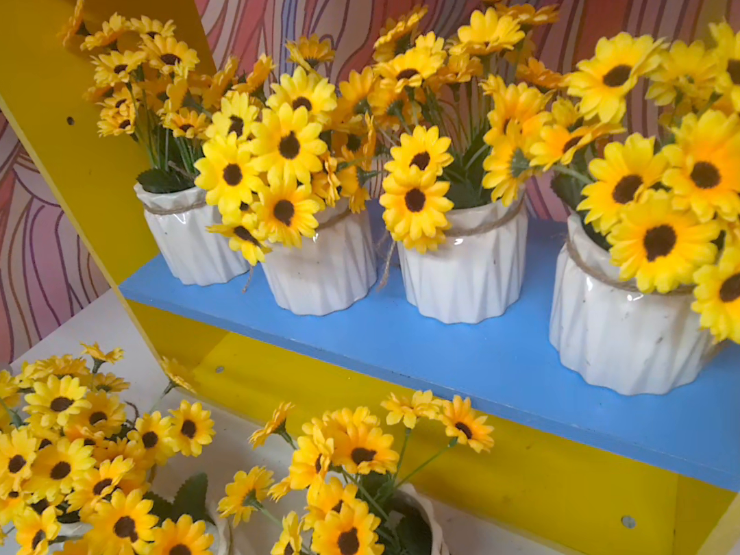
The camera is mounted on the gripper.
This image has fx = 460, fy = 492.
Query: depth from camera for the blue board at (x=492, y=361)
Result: 0.309 m.
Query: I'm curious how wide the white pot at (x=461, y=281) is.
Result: 0.085 m.
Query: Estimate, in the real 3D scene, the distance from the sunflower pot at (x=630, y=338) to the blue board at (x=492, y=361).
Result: 0.088 m.
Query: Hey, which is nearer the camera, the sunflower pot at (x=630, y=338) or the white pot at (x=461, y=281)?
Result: The sunflower pot.
